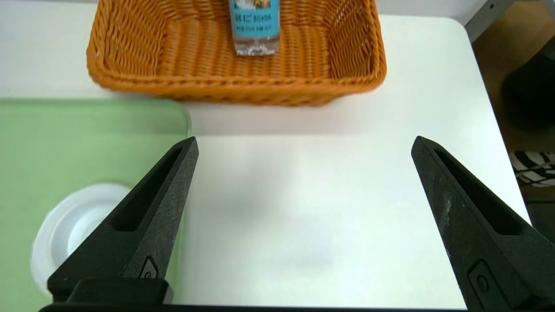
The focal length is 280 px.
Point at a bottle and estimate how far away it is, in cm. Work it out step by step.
Position in the image: (255, 13)
Edges: (232, 27), (279, 27)
Size in the image = 279 - 232 = 47 px
True size ≈ 5.4 cm
Distance = focal length * true size / size in the image = 280 * 5.4 / 47 = 32.2 cm
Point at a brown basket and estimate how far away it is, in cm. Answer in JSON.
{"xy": [161, 51], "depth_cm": 36.6}
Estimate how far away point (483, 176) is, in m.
0.348
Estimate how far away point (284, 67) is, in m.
0.377
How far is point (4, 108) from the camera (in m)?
0.332
